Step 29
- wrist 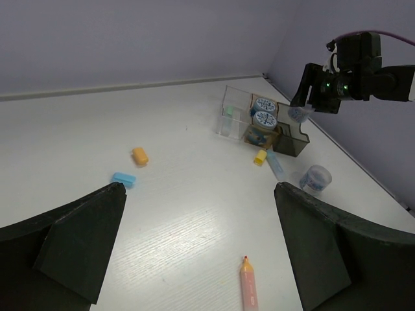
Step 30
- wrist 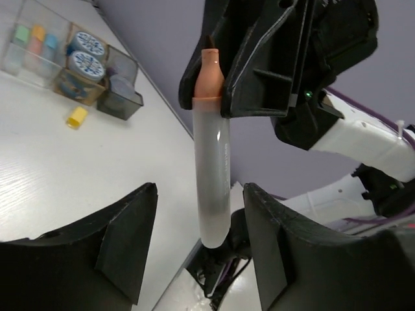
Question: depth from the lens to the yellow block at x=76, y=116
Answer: 46.6 cm.

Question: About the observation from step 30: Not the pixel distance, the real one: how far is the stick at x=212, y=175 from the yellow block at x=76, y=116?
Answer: 43.0 cm.

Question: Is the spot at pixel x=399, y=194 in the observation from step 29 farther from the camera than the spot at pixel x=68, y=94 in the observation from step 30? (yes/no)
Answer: Yes.

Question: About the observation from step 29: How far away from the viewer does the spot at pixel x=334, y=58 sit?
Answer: 55.8 cm.

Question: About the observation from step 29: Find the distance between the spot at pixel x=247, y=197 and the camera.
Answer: 56.4 cm.

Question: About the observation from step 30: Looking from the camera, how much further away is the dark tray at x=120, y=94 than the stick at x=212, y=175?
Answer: 39.8 cm.

